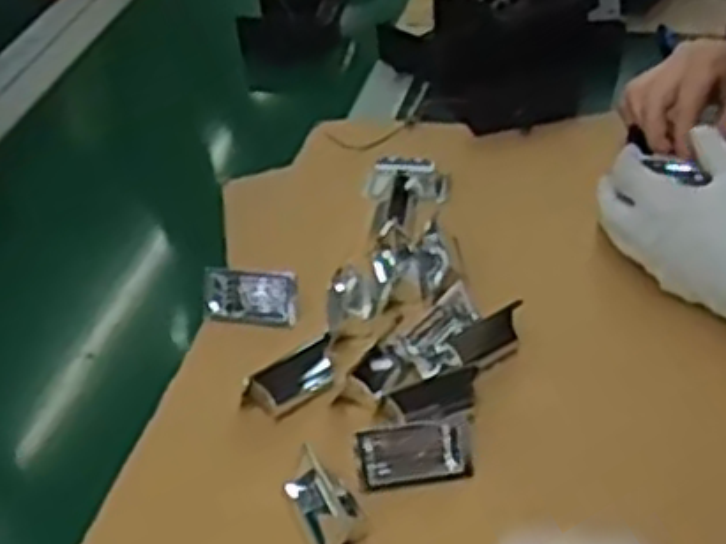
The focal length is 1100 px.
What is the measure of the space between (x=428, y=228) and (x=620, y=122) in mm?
211

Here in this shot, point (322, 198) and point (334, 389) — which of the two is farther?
point (322, 198)

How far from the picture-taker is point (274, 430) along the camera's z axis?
66.2 cm

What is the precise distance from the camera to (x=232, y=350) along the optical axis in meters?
0.732

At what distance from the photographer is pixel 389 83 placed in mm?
1036

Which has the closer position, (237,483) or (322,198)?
(237,483)

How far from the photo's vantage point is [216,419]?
66.8cm

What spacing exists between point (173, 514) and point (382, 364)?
16.5cm

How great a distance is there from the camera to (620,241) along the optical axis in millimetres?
757

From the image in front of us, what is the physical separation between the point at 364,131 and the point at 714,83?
284 millimetres

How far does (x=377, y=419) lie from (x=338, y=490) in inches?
2.45

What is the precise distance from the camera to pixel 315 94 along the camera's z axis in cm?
119.0

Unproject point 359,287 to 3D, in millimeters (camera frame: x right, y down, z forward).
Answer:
(-2, 10, 757)

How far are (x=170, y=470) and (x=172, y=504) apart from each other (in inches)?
1.01

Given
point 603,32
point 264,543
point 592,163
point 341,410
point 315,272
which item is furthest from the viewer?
point 603,32

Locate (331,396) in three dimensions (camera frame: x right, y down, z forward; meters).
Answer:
(-0.020, 0.078, 0.682)

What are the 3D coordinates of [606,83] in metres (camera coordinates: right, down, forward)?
(0.219, -0.169, 0.988)

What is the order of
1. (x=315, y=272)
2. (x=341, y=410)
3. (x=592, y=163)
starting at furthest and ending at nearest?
(x=592, y=163)
(x=315, y=272)
(x=341, y=410)

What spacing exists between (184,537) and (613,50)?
25.02 inches

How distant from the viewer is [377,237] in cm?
80.7

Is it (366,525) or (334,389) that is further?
(334,389)

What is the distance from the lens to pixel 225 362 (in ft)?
2.362

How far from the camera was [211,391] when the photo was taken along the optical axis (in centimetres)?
69.4
